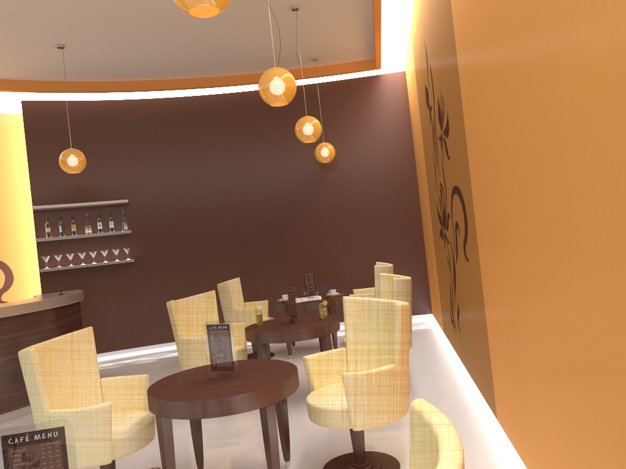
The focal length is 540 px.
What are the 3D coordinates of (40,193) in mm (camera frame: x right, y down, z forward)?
(-3853, -574, 7652)

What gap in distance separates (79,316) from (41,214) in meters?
2.08

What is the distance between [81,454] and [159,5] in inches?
176

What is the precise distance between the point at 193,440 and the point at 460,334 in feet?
8.80

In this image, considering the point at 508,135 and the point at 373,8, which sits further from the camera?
the point at 373,8

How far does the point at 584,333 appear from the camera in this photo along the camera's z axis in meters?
1.79

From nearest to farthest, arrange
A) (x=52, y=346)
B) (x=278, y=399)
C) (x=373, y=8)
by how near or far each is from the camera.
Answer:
(x=278, y=399) → (x=52, y=346) → (x=373, y=8)

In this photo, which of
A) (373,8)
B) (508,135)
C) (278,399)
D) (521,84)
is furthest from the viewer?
(373,8)

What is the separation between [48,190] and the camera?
7704 mm

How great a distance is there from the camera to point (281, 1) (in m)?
5.82

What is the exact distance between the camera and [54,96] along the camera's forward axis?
785 cm

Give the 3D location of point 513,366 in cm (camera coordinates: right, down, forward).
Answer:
(108, 71, 292)

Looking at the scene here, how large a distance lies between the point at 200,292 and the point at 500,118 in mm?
6392

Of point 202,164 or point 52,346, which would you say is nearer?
point 52,346

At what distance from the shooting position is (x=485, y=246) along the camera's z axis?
11.0 ft

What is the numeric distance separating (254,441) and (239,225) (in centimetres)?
472

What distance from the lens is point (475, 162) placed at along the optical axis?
133 inches

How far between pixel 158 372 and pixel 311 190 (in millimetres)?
3461

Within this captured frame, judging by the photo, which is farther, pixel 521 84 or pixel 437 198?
pixel 437 198

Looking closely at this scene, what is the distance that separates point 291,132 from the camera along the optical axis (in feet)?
27.4

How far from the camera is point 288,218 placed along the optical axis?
836 centimetres

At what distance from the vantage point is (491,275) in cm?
325

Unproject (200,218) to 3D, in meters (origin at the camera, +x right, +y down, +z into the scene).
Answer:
(-1.72, -0.25, 8.29)
